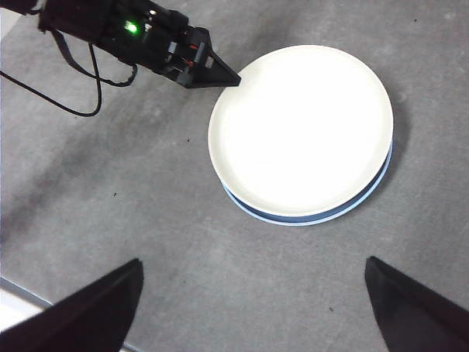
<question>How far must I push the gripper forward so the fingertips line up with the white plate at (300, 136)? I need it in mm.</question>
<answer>296</answer>
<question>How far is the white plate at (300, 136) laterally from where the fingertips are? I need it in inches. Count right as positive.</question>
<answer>+2.1</answer>
